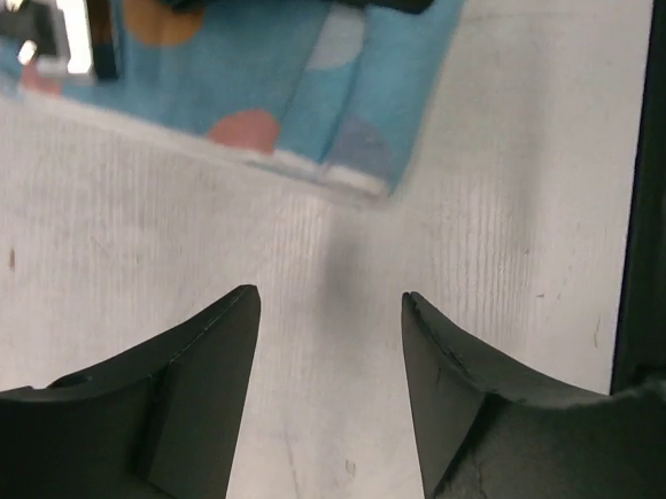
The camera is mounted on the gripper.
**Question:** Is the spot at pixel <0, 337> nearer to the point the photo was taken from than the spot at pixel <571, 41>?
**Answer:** No.

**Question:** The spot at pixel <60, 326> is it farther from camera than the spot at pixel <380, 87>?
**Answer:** Yes.

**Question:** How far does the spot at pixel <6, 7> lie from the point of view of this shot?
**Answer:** 200 mm.

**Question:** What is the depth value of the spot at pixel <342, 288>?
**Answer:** 250 mm.

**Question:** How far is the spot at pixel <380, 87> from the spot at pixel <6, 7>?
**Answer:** 172 mm.

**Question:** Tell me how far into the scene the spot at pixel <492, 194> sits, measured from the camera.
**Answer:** 237 mm.

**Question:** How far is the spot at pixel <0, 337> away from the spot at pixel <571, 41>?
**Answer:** 365 mm.

